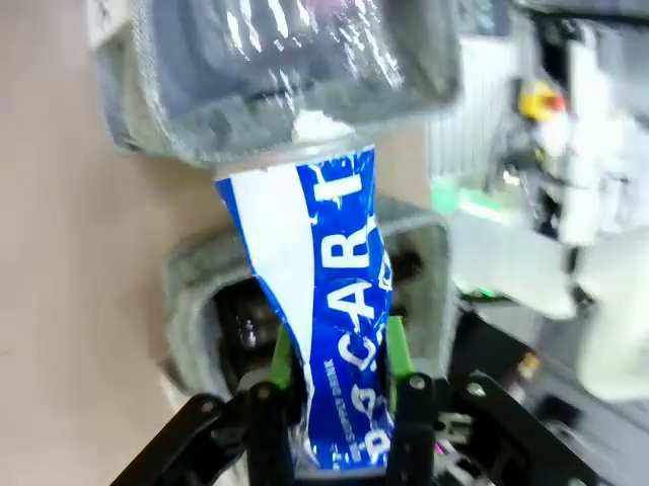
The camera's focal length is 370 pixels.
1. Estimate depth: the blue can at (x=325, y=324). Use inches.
Around 4.2 inches.
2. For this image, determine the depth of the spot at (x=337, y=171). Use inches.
I'd say 3.7 inches.
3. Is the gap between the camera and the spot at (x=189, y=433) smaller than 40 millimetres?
No
